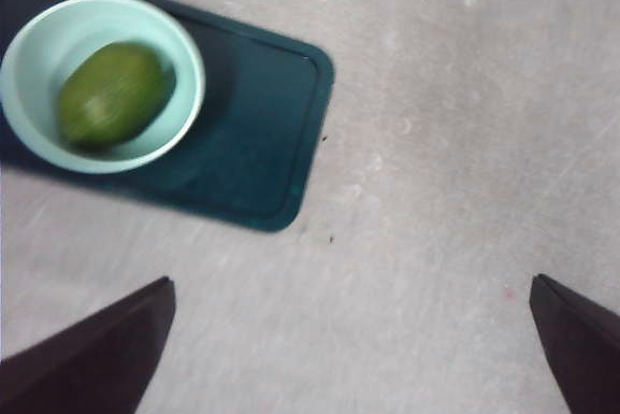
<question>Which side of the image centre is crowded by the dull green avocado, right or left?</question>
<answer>left</answer>
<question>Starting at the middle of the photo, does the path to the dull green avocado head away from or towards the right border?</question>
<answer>away from</answer>
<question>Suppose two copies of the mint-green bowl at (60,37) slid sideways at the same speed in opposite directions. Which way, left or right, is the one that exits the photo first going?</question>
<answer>left</answer>
